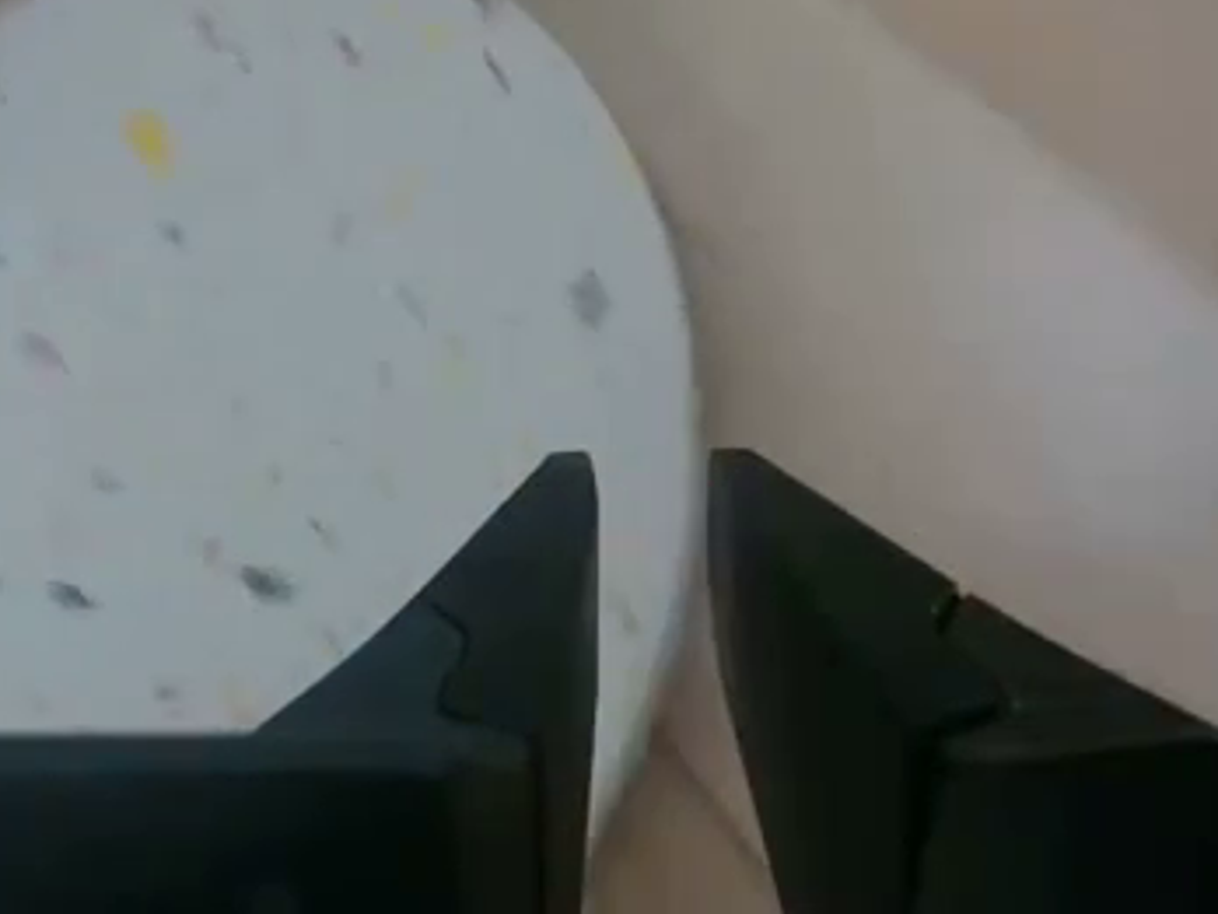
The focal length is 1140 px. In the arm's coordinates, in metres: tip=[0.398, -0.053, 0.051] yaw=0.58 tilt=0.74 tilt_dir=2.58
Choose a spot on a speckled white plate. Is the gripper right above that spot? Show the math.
Speckled white plate: pixel (232, 278)
Spot straight below the gripper: (767, 543)
Gap right in the picture: about -0.093 m
Gap up in the picture: about 0.049 m
Picture right, in the arm's axes = (cos(yaw), sin(yaw)) = (cos(0.58), sin(0.58)) = (0.836, 0.548)
Picture up, in the arm's axes = (-sin(yaw), cos(yaw)) = (-0.548, 0.836)
Move = gap right * picture right + gap up * picture up = -0.093 * (0.836, 0.548) + 0.049 * (-0.548, 0.836) = (-0.105, -0.010) m
Target = tip + move = (0.398, -0.053) + (-0.105, -0.010) = (0.293, -0.063) m
Length of the move = sqrt((-0.105)^2 + (-0.010)^2) = 0.105 m
Lined up (within 0.02 m)? 0.105 >= 0.02, so no
